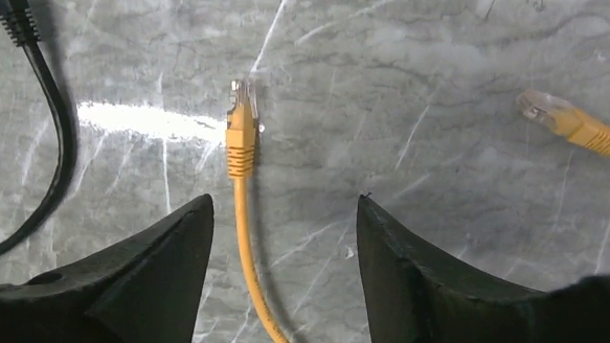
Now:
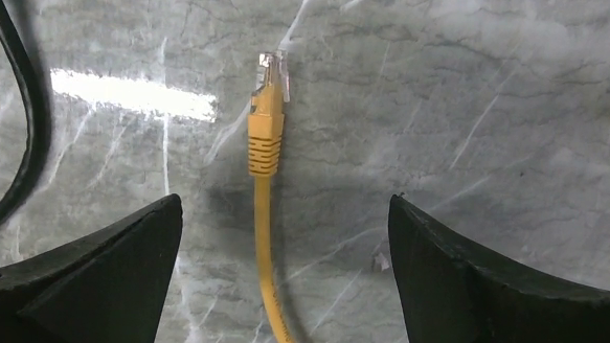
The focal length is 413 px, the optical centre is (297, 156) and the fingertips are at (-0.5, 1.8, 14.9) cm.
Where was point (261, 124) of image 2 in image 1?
[235, 136]
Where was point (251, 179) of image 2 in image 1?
[232, 182]
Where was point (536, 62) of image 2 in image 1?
[456, 77]
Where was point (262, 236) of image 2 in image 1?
[242, 231]
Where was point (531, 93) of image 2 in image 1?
[455, 102]
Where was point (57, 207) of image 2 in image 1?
[82, 211]
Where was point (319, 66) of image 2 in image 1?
[281, 89]
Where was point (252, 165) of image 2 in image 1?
[230, 170]
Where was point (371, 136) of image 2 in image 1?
[328, 143]
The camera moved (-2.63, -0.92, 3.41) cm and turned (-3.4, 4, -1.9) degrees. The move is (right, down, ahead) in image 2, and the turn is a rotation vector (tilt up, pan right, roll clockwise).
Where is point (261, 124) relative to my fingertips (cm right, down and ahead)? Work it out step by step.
Match in image 1: (235, 136)
Lens distortion: small
With the camera's turn undone = (235, 136) rotated by (3.4, -4, 1.9) degrees = (206, 108)
Parallax in x = 206 - 261 = -55 px
Pixels from centre = 206 - 297 = -91 px
Depth = (focal length * move right - pixels from centre * move ahead) / parallax = (413 * (-2.63) - (-91) * 3.41) / (-55) = (-1086.19 - (-310.31)) / (-55) = -775.88 / (-55) = 14.1 cm
Right of the camera = (x - centre x) * depth / focal length = (261 - 297) * 14.1 / 413 = -1.2 cm
Down from the camera = (y - centre y) * depth / focal length = (124 - 156) * 14.1 / 413 = -1.1 cm
From the fingertips = (right, down, depth) - fingertips = (-1.2, -1.1, 14.1) - (-0.5, 1.8, 14.9) = (-0.7, -2.9, -0.8) cm
Would closing now pinch that exact spot? no
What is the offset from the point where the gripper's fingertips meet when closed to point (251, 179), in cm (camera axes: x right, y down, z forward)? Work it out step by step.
Match in image 1: (232, 182)
Lens distortion: small
With the camera's turn undone = (232, 182) rotated by (3.4, -4, 1.9) degrees = (202, 155)
Parallax in x = 202 - 251 = -49 px
Pixels from centre = 202 - 297 = -95 px
Depth = (focal length * move right - pixels from centre * move ahead) / parallax = (413 * (-2.63) - (-95) * 3.41) / (-49) = (-1086.19 - (-323.95)) / (-49) = -762.24 / (-49) = 15.6 cm
Right of the camera = (x - centre x) * depth / focal length = (251 - 297) * 15.6 / 413 = -1.7 cm
Down from the camera = (y - centre y) * depth / focal length = (179 - 156) * 15.6 / 413 = 0.9 cm
From the fingertips = (right, down, depth) - fingertips = (-1.7, 0.9, 15.6) - (-0.5, 1.8, 14.9) = (-1.2, -0.9, 0.7) cm
Would closing now pinch that exact spot? maybe
